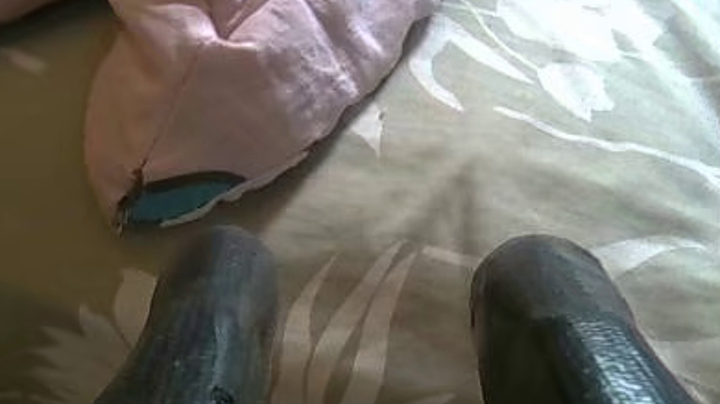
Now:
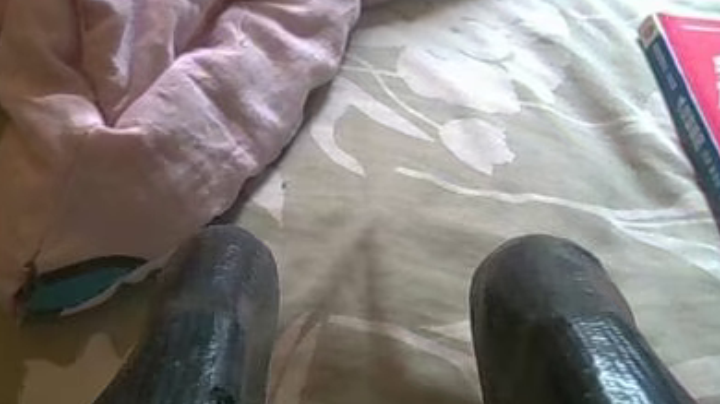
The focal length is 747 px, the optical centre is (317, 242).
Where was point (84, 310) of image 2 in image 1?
[181, 224]
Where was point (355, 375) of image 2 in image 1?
[445, 308]
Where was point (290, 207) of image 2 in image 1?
[388, 138]
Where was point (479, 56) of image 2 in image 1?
[579, 2]
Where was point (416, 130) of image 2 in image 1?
[515, 71]
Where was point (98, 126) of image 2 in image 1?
[213, 38]
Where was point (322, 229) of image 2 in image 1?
[419, 162]
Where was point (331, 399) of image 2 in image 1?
[420, 329]
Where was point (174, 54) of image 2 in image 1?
out of view
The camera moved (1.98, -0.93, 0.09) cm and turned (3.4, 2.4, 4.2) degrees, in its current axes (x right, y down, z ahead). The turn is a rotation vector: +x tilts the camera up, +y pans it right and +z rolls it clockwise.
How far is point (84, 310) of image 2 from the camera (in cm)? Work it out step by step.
Match in image 1: (181, 224)
Lens distortion: small
Corrected for the turn = (181, 224) rotated by (-3.4, -2.4, -4.2) degrees = (149, 280)
Parallax in x = 149 - 84 = 65 px
Pixels from centre = 149 - 317 = -168 px
Depth = (focal length * move right - pixels from centre * move ahead) / parallax = (747 * 1.98 - (-168) * 0.09) / 65 = (1479.06 - (-15.12)) / 65 = 1494.18 / 65 = 23.0 cm
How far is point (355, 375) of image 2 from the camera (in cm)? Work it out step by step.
Match in image 1: (445, 308)
Lens distortion: small
Corrected for the turn = (445, 308) rotated by (-3.4, -2.4, -4.2) degrees = (420, 344)
Parallax in x = 420 - 355 = 65 px
Pixels from centre = 420 - 317 = 103 px
Depth = (focal length * move right - pixels from centre * move ahead) / parallax = (747 * 1.98 - 103 * 0.09) / 65 = (1479.06 - 9.27) / 65 = 1469.79 / 65 = 22.6 cm
